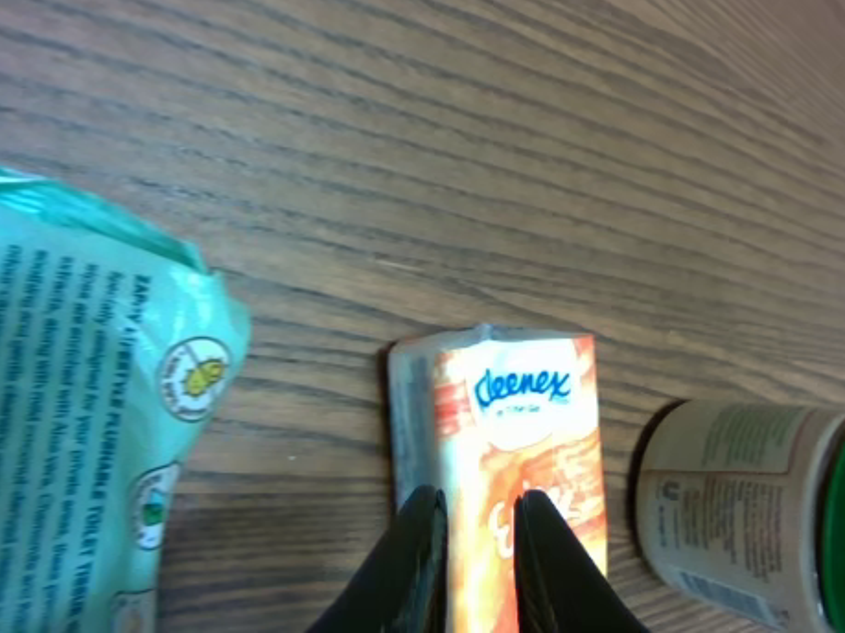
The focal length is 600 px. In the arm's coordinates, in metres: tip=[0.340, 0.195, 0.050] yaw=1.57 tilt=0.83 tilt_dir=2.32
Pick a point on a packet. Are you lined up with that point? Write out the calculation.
Packet: pixel (78, 322)
Where the gripper would land if it went straight down: (337, 467)
Error right in the image: about -0.054 m
Error up in the image: about 0.030 m
Image right, in the arm's axes = (cos(yaw), sin(yaw)) = (cos(1.57), sin(1.57)) = (0.001, 1.000)
Image up, in the arm's axes = (-sin(yaw), cos(yaw)) = (-1.000, 0.001)
Move = error right * image right + error up * image up = -0.054 * (0.001, 1.000) + 0.030 * (-1.000, 0.001) = (-0.030, -0.054) m
New position = tip + move = (0.340, 0.195) + (-0.030, -0.054) = (0.310, 0.141) m
Length of the move = sqrt((-0.030)^2 + (-0.054)^2) = 0.062 m
Lined up (within 0.02 m)? 0.062 >= 0.02, so no
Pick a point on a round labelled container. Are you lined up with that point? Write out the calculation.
Round labelled container: pixel (821, 512)
Where the gripper would land if it went straight down: (337, 467)
Error right in the image: about 0.102 m
Error up in the image: about -0.013 m
Image right, in the arm's axes = (cos(yaw), sin(yaw)) = (cos(1.57), sin(1.57)) = (0.001, 1.000)
Image up, in the arm's axes = (-sin(yaw), cos(yaw)) = (-1.000, 0.001)
Move = error right * image right + error up * image up = 0.102 * (0.001, 1.000) + (-0.013) * (-1.000, 0.001) = (0.013, 0.102) m
New position = tip + move = (0.340, 0.195) + (0.013, 0.102) = (0.353, 0.297) m
Length of the move = sqrt(0.013^2 + 0.102^2) = 0.103 m
Lined up (within 0.02 m)? 0.103 >= 0.02, so no
